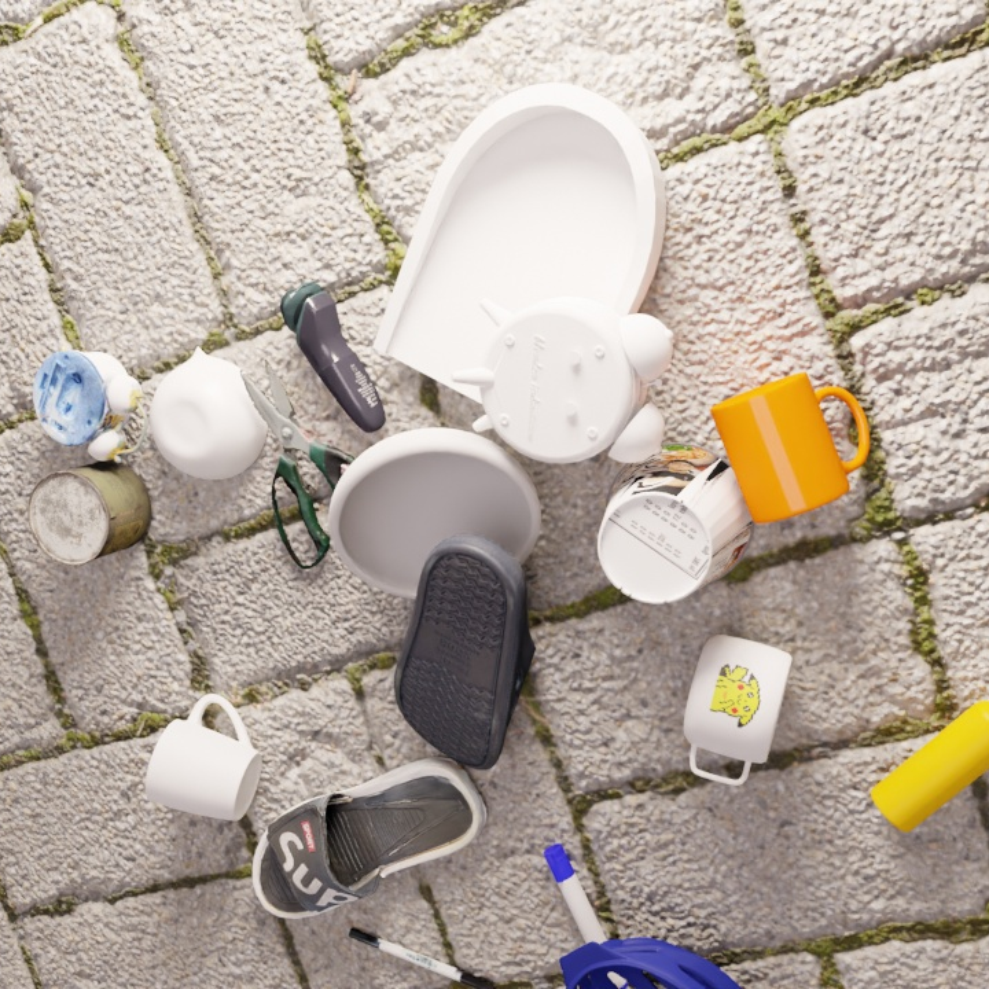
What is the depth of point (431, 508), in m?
1.034
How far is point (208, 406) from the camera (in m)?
1.130
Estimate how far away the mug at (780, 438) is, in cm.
97.5
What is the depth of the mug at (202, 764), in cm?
121.4
